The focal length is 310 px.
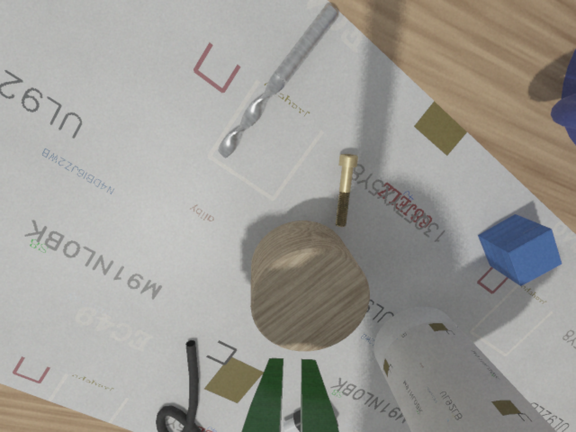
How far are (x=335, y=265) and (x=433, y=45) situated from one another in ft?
0.374

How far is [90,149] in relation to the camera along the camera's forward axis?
0.145 meters

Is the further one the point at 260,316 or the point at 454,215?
the point at 454,215

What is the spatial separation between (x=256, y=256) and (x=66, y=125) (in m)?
0.107

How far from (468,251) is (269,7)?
17.0cm

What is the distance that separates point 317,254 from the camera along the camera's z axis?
133mm

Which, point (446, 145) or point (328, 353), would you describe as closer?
point (446, 145)

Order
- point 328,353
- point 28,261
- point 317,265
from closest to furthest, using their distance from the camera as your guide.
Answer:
point 317,265 → point 28,261 → point 328,353

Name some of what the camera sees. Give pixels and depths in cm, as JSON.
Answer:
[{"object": "bolt", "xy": [345, 186], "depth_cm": 15.7}, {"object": "block", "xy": [520, 248], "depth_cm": 16.0}, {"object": "cylinder", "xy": [306, 287], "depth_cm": 13.8}]

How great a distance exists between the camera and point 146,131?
14.5 cm

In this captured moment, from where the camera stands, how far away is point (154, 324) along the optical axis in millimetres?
180

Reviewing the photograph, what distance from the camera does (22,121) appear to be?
5.46 inches

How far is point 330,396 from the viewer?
21.3cm

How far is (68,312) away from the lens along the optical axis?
172mm

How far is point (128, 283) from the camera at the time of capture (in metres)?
0.170

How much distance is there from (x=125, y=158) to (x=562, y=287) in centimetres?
27.4

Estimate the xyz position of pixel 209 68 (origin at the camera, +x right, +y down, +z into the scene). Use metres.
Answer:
(-0.036, -0.067, 0.140)

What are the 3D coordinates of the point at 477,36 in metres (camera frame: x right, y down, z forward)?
(0.090, -0.086, 0.147)
